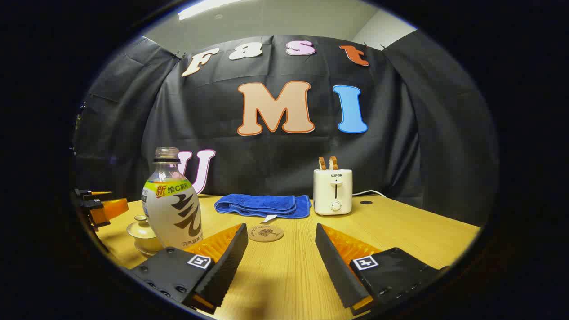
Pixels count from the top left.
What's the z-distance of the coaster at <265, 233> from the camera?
31.6cm
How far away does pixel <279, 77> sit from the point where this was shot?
67.3cm
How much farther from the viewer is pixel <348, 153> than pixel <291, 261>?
43.4cm
